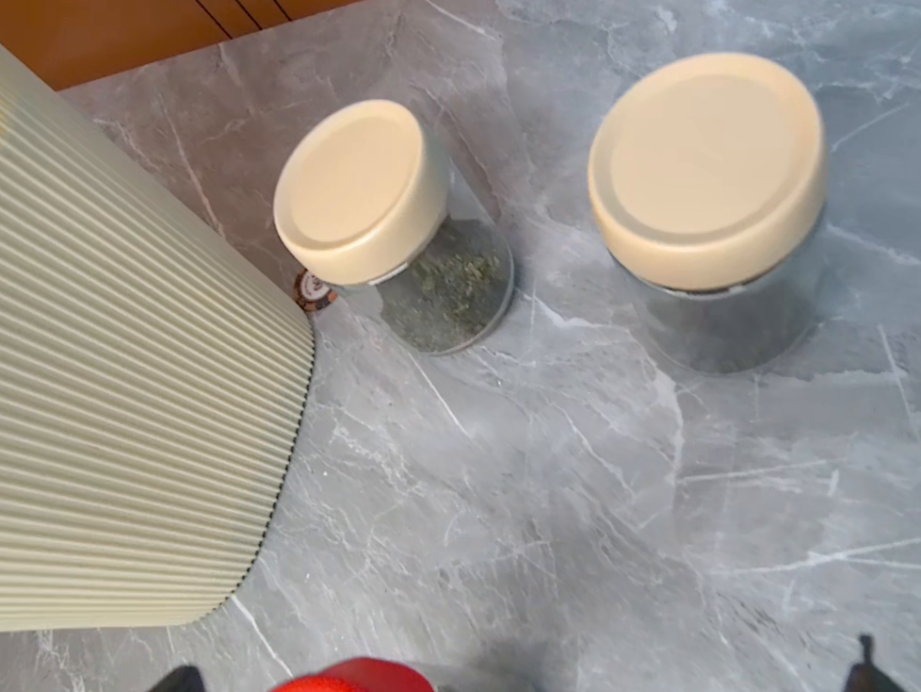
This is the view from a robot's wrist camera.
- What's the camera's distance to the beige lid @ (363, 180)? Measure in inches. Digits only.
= 11.2
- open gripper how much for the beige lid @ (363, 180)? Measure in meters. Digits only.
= 0.077
